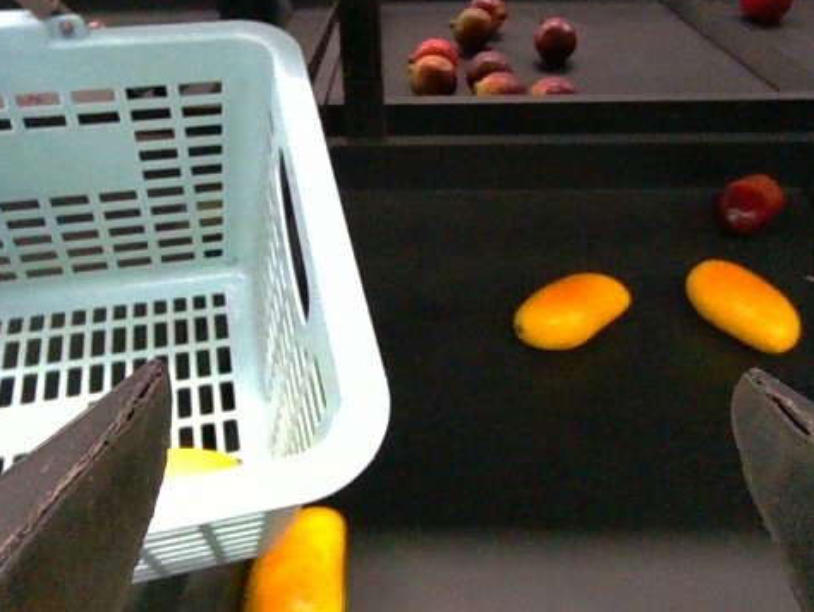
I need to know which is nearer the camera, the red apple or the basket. the basket
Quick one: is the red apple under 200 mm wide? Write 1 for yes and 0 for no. 1
